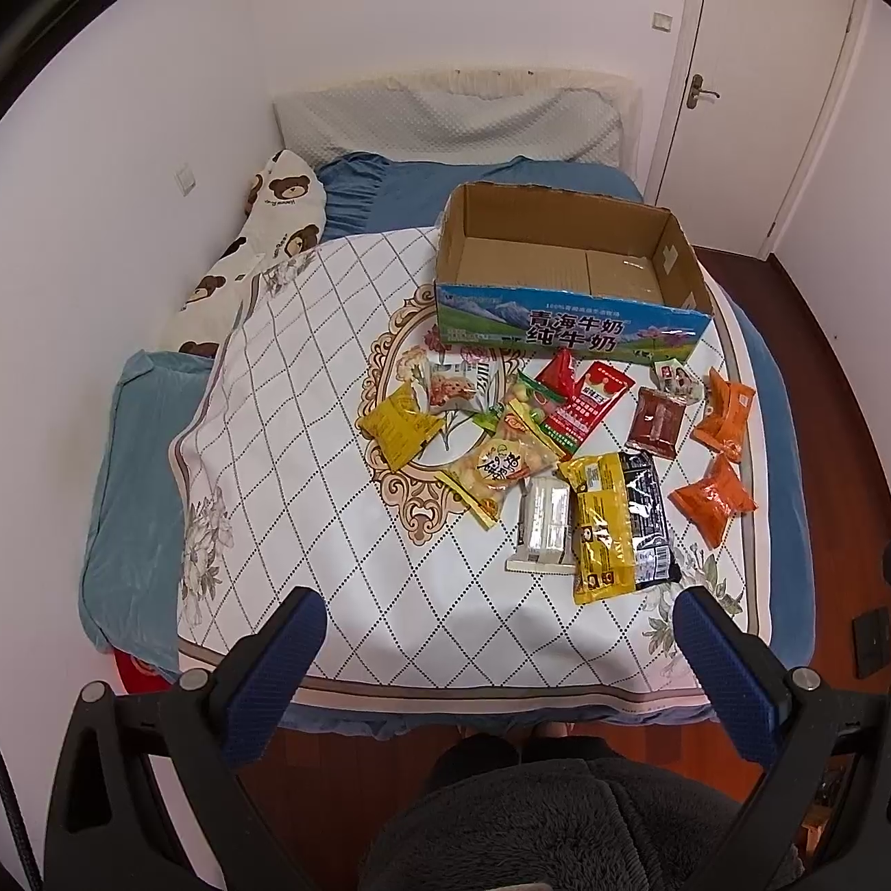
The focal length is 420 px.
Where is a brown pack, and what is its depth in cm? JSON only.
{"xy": [661, 422], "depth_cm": 47.6}
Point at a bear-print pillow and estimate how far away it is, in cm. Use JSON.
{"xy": [270, 227], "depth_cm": 102.3}
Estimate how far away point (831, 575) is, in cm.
111.3
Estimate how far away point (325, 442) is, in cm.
47.2
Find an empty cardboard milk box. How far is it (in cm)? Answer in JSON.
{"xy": [568, 275], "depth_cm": 51.9}
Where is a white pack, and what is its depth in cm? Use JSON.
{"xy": [545, 525], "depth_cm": 43.7}
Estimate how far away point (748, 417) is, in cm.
47.3
